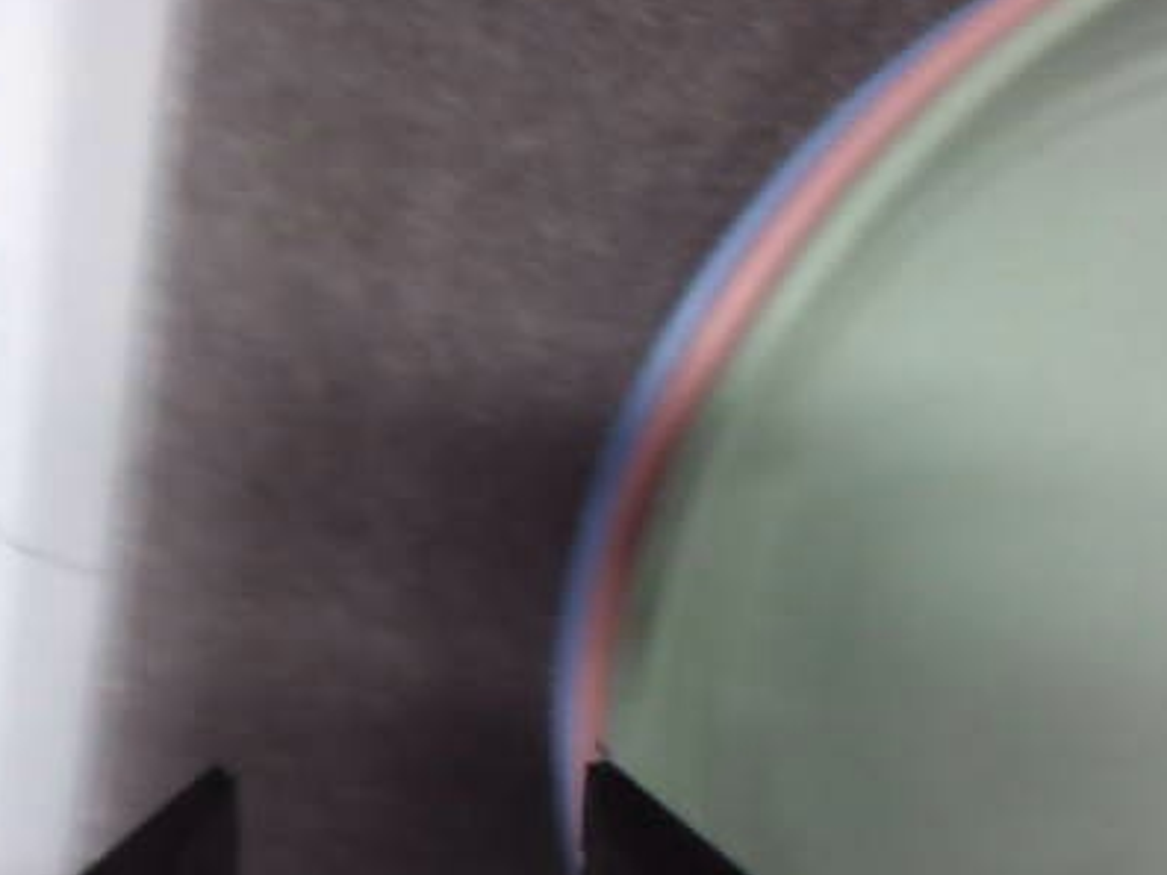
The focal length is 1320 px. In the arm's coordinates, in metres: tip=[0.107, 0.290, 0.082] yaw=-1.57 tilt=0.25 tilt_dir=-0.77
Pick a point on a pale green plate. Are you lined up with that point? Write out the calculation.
Pale green plate: pixel (976, 637)
Where the gripper would land: (333, 619)
Offset right in the picture ≈ 0.091 m
Offset up in the picture ≈ -0.003 m
Picture right, in the arm's axes = (cos(yaw), sin(yaw)) = (cos(-1.57), sin(-1.57)) = (0.001, -1.000)
Picture up, in the arm's axes = (-sin(yaw), cos(yaw)) = (1.000, 0.001)
Move = offset right × picture right + offset up × picture up = 0.091 × (0.001, -1.000) + (-0.003) × (1.000, 0.001) = (-0.003, -0.091) m
Goal = tip + move = (0.107, 0.290) + (-0.003, -0.091) = (0.104, 0.199) m
Distance to move = √((-0.003)² + (-0.091)²) = 0.091 m
Lined up (within 0.02 m)? 0.091 ≥ 0.02, so no
